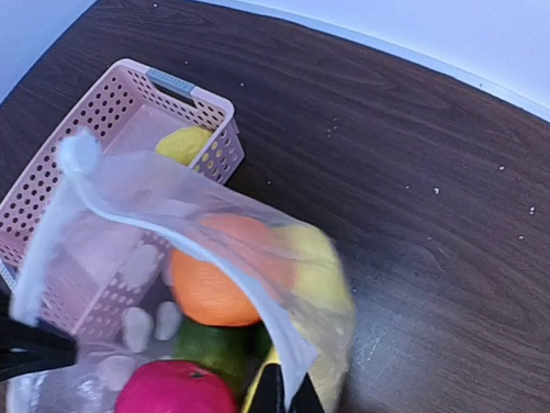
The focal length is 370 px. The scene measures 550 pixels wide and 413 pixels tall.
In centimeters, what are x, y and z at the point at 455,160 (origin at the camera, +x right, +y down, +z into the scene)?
(19.8, -4.8, 37.5)

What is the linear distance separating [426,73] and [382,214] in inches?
8.09

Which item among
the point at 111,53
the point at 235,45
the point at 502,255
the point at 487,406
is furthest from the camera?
the point at 111,53

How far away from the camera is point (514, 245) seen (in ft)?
1.072

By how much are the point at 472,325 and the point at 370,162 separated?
0.203 meters

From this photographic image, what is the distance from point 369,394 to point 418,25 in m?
0.428

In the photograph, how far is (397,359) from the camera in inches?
12.28

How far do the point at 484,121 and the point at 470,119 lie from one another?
0.061 feet

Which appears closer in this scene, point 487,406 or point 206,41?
point 487,406

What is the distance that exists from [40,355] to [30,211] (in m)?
0.341

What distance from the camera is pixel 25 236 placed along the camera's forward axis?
0.415m

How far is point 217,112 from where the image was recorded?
371 mm

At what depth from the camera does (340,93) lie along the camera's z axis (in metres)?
0.438

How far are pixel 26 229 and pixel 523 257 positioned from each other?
0.585 m

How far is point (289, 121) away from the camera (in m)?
0.435

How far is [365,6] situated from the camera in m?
0.436

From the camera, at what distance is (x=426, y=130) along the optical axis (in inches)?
15.62

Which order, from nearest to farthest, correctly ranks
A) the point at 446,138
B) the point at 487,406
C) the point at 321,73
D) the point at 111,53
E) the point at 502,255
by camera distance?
the point at 487,406 → the point at 502,255 → the point at 446,138 → the point at 321,73 → the point at 111,53

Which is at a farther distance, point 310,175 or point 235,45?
point 235,45

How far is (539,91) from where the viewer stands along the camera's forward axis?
0.371 m

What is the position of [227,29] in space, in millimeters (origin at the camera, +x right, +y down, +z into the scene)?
(-74, -273, 528)

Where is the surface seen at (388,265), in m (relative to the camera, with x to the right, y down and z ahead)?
(0.109, 0.058, 0.348)

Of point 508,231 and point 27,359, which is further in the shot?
point 508,231
